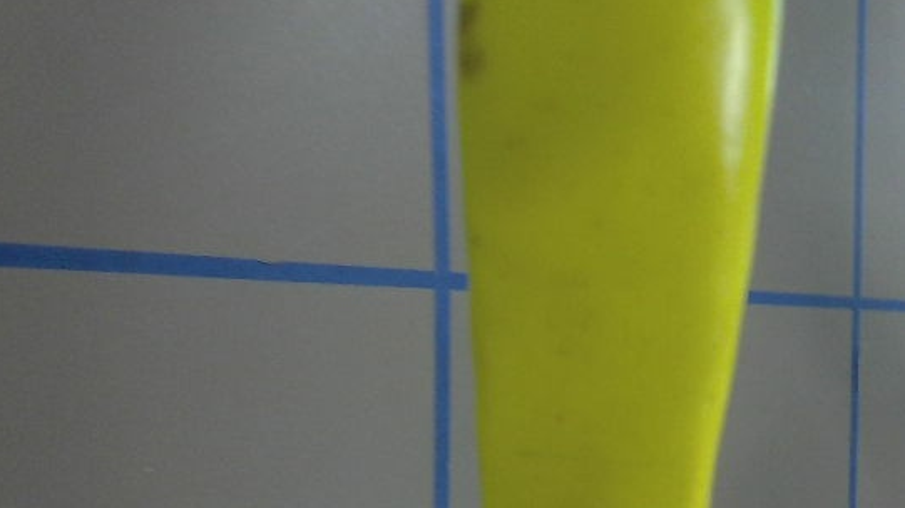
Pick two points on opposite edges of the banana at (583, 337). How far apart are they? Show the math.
True span ≈ 4.5 cm
Endpoints: (474, 337), (738, 337)
Apparent span = 738 - 474 = 264 px
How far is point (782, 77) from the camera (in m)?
0.60
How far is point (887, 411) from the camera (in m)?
0.70
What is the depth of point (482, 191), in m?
0.12
